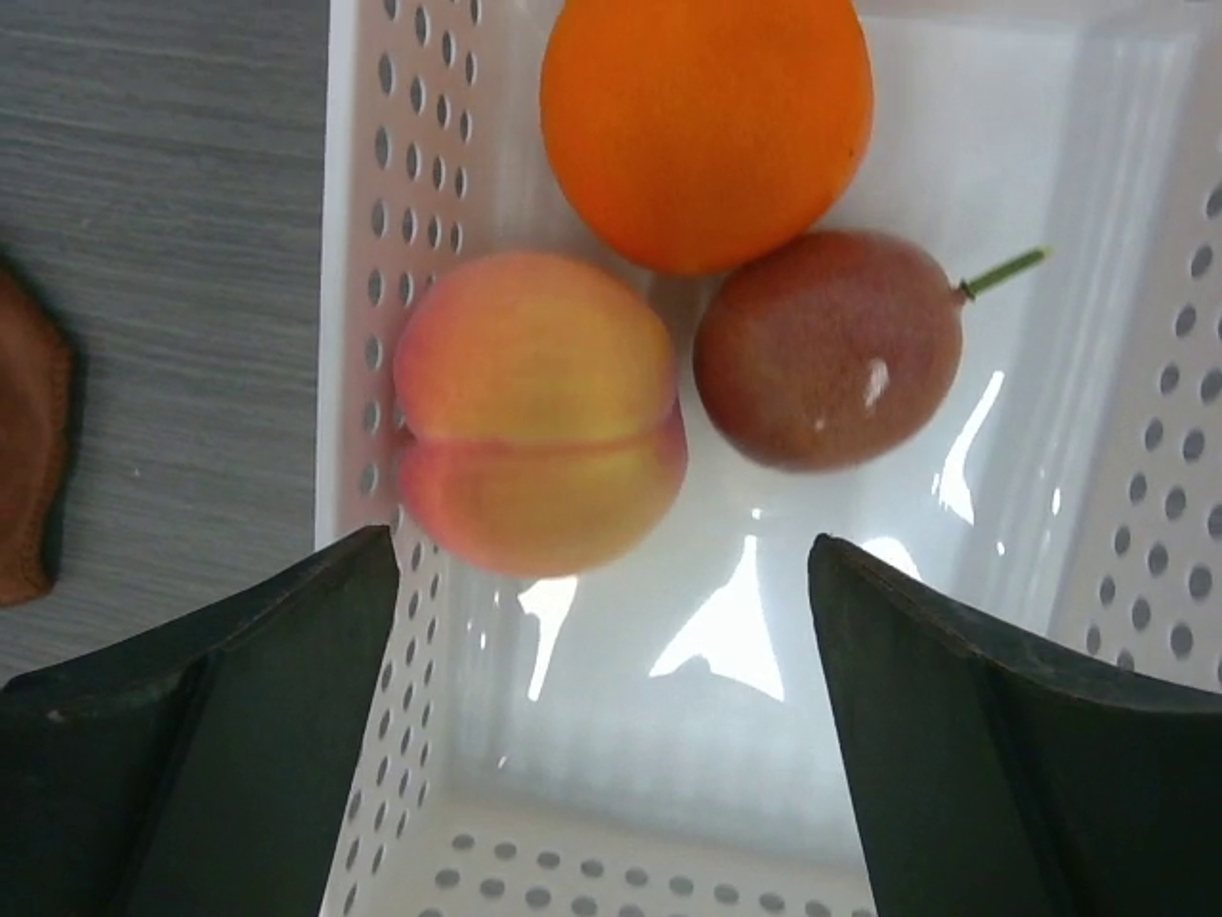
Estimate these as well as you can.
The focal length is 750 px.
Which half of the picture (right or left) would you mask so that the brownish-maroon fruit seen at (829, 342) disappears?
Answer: right
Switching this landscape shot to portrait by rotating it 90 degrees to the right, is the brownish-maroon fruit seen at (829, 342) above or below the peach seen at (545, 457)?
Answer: below
